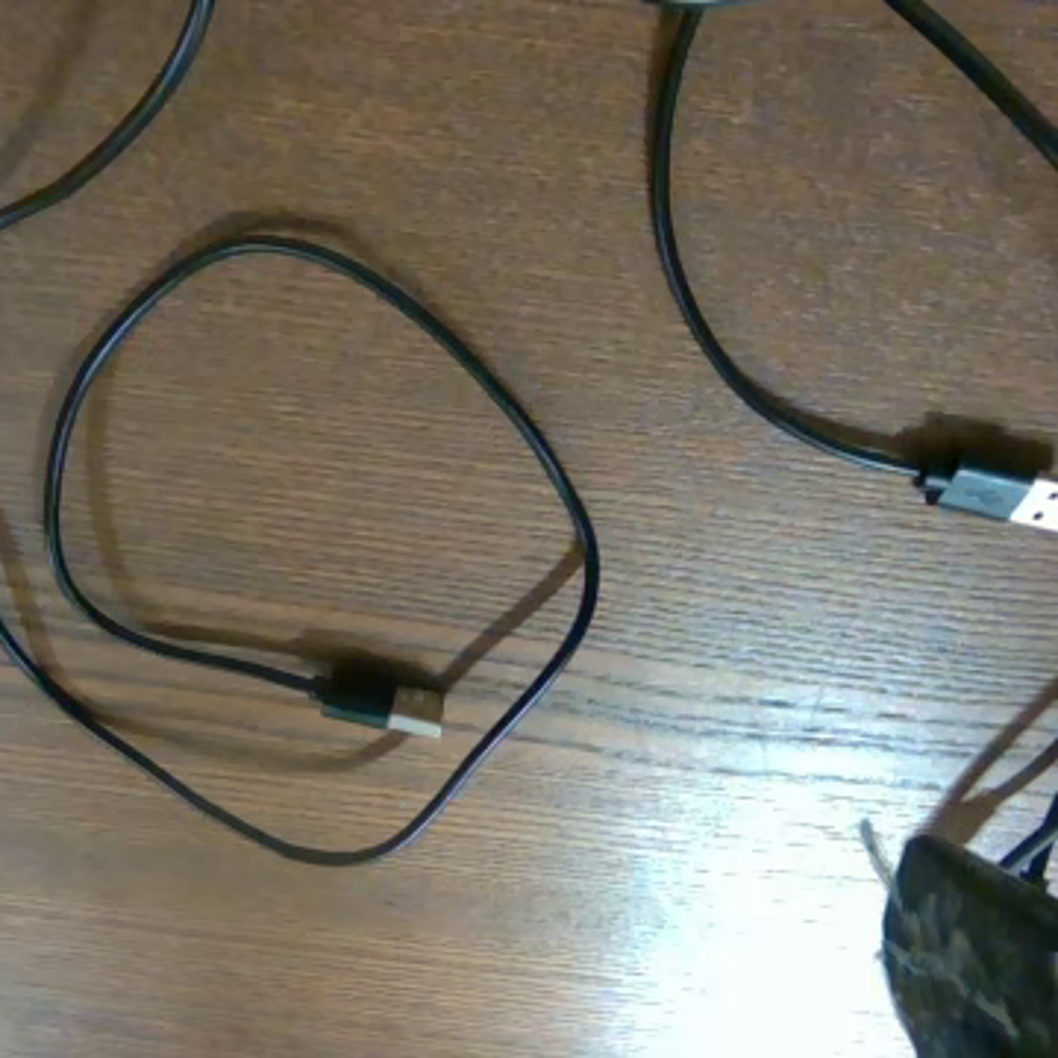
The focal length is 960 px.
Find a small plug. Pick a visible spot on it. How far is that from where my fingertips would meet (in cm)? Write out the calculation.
Where the fingertips would meet: pixel (436, 876), depth ≈ 9.5 cm
Small plug: pixel (365, 695), depth ≈ 23.2 cm
Forward = object depth - fingertip depth = 23.2 - 9.5 = 13.7 cm
Right of the fingertips ≈ -1.7 cm
Down from the fingertips ≈ 0.6 cm
Total distance = √(forward² + right² + down²) = √(13.7² + (-1.7)² + 0.6²) = 13.8 cm
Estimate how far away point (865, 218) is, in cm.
20.1
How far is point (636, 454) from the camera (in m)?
0.218
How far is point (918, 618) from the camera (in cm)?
22.8
